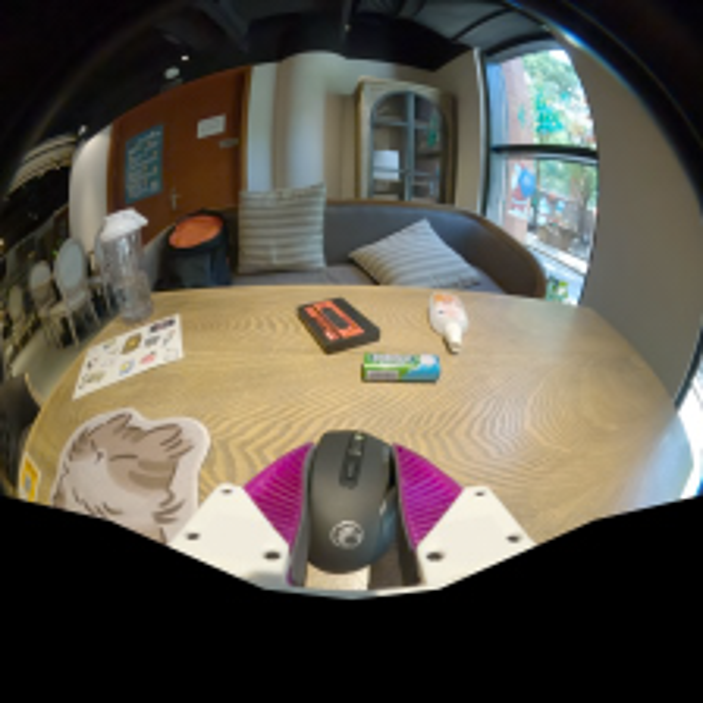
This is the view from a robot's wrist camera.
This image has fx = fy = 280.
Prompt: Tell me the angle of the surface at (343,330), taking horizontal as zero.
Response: 3 degrees.

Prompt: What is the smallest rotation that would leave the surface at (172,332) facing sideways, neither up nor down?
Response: 90 degrees.

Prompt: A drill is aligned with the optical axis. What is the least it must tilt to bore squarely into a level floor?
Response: 55 degrees.

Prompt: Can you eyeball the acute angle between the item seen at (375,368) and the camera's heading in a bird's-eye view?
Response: 88 degrees.

